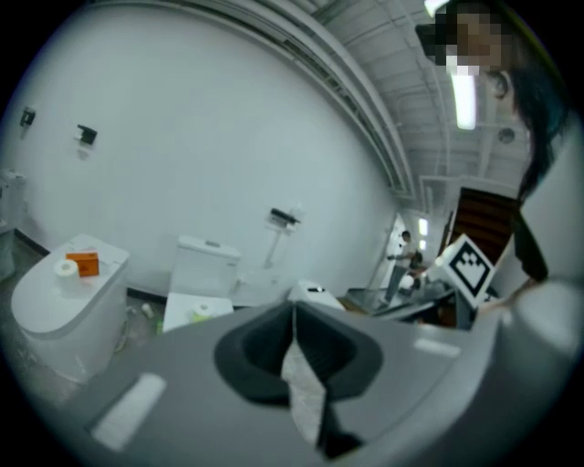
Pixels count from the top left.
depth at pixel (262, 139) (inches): 39.0
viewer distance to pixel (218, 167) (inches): 34.9
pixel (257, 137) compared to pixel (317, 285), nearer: pixel (257, 137)
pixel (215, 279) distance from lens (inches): 28.9
